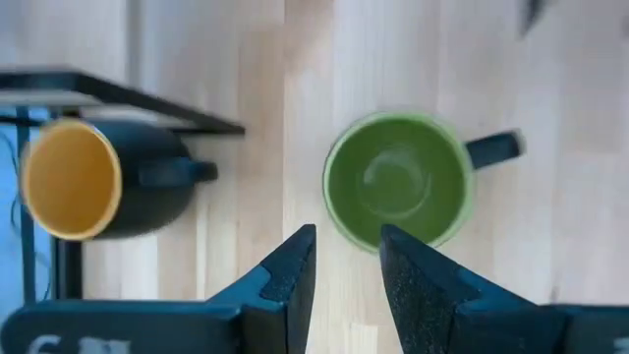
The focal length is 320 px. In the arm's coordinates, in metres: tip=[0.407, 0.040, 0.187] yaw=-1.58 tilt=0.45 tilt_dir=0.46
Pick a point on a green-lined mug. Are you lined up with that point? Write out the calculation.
Green-lined mug: at (398, 182)
Where the gripper would land: (372, 211)
Offset right in the image ≈ 0.023 m
Offset up in the image ≈ 0.024 m
Image right, in the arm's axes = (cos(yaw), sin(yaw)) = (cos(-1.58), sin(-1.58)) = (-0.009, -1.000)
Image up, in the arm's axes = (-sin(yaw), cos(yaw)) = (1.000, -0.009)
Move = offset right × image right + offset up × image up = 0.023 × (-0.009, -1.000) + 0.024 × (1.000, -0.009) = (0.024, -0.023) m
Target = tip + move = (0.407, 0.040) + (0.024, -0.023) = (0.431, 0.017) m
Length of the move = √(0.024² + (-0.023)²) = 0.033 m
Lined up (within 0.02 m)? 0.033 ≥ 0.02, so no
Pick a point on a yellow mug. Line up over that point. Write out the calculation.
Yellow mug: at (74, 177)
Where the gripper would land: (372, 211)
Offset right in the image ≈ -0.240 m
Offset up in the image ≈ 0.030 m
Image right, in the arm's axes = (cos(yaw), sin(yaw)) = (cos(-1.58), sin(-1.58)) = (-0.009, -1.000)
Image up, in the arm's axes = (-sin(yaw), cos(yaw)) = (1.000, -0.009)
Move = offset right × image right + offset up × image up = -0.240 × (-0.009, -1.000) + 0.030 × (1.000, -0.009) = (0.032, 0.240) m
Target = tip + move = (0.407, 0.040) + (0.032, 0.240) = (0.439, 0.280) m
Length of the move = √(0.032² + 0.240²) = 0.242 m
Lined up before the move (within 0.02 m)? 0.242 ≥ 0.02, so no
